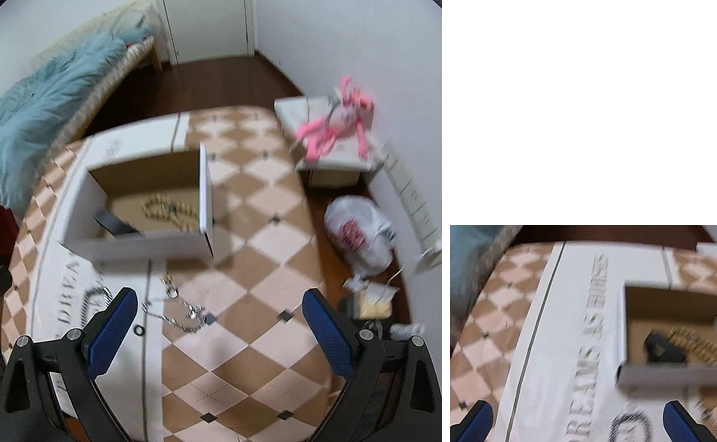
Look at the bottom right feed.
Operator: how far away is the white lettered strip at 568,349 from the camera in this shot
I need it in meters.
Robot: 0.298 meters
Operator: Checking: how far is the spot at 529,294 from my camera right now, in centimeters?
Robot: 36.6 centimeters
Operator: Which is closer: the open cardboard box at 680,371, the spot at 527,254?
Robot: the open cardboard box at 680,371
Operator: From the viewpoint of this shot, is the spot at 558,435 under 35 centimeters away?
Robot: yes
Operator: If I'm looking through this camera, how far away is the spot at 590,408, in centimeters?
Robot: 24.9 centimeters
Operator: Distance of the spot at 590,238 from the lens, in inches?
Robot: 49.7 inches
